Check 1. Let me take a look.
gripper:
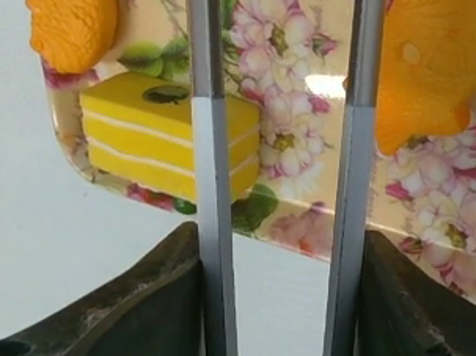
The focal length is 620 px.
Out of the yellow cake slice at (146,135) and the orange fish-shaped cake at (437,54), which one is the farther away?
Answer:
The yellow cake slice, I'd say.
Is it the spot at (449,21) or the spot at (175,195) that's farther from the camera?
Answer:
It's the spot at (175,195).
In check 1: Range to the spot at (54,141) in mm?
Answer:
Depth: 308 mm.
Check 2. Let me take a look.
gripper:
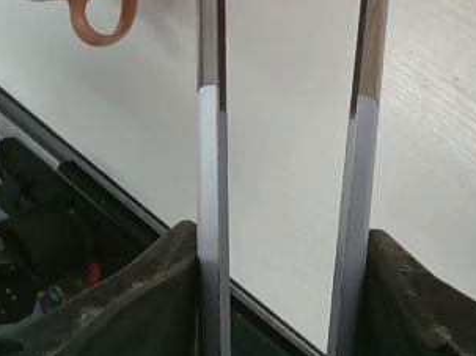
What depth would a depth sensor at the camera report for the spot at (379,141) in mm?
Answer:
Roughly 352 mm.
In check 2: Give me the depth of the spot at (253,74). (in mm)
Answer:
It's about 389 mm away.
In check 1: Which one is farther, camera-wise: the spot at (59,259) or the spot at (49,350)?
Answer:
The more distant is the spot at (59,259).
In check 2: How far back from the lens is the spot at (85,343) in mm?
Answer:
Around 76 mm.
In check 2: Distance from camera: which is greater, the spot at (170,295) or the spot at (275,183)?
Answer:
I'd go with the spot at (275,183).
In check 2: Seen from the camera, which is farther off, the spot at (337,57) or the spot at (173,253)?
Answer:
The more distant is the spot at (337,57).
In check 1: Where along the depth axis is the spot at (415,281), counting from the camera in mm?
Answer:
Somewhere near 100 mm.
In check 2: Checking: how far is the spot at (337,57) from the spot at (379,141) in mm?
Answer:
Approximately 55 mm.
